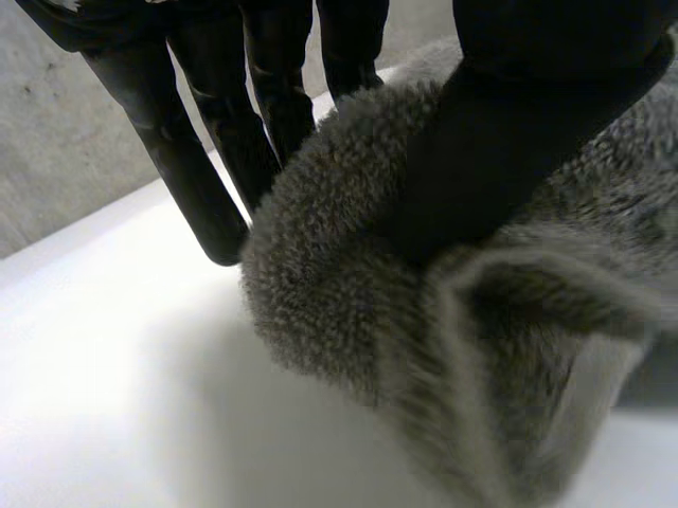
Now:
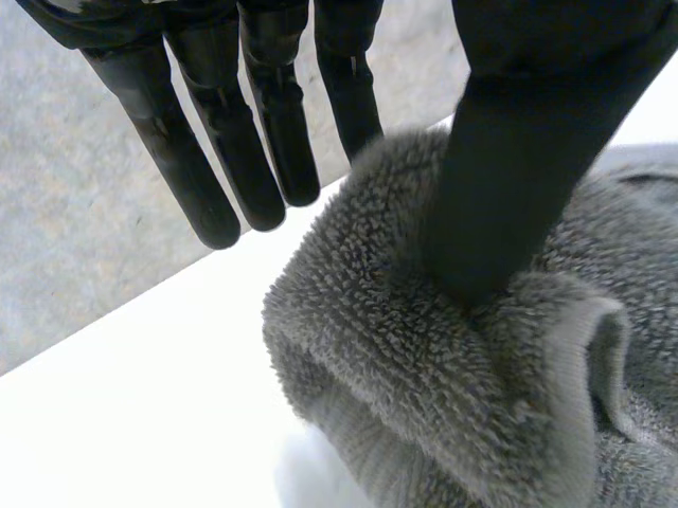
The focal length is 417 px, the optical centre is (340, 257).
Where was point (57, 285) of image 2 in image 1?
out of view
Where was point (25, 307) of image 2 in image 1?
out of view
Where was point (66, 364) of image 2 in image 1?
out of view
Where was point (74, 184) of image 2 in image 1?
out of view
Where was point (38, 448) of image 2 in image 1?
out of view
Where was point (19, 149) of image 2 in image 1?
out of view
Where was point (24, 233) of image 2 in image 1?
out of view
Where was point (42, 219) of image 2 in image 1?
out of view
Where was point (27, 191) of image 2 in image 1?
out of view
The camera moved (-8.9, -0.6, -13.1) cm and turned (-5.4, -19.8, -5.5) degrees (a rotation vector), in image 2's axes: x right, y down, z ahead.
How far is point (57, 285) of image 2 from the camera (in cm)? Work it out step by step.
Match in image 1: out of view, so can't triangulate
Estimated depth: about 59.5 cm
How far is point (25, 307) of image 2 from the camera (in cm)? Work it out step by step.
Match in image 1: out of view, so can't triangulate
Estimated depth: about 58.5 cm
